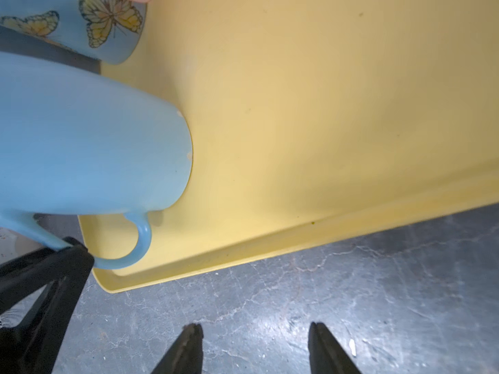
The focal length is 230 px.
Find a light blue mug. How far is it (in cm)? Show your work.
Position in the image: (51, 140)
Opposite edges: (12, 230), (80, 70)
Apparent size = √((80 - 12)² + (230 - 70)²) = 174 px
Physical size ≈ 8.1 cm
Depth = focal length · physical size / apparent size = 230 · 8.1 / 174 = 10.7 cm
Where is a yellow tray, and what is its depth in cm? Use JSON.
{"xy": [373, 116], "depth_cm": 10.7}
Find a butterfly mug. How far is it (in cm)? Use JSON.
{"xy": [95, 27], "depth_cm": 16.0}
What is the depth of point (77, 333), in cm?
31.6
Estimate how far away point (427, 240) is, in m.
0.10
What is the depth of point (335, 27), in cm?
11.1
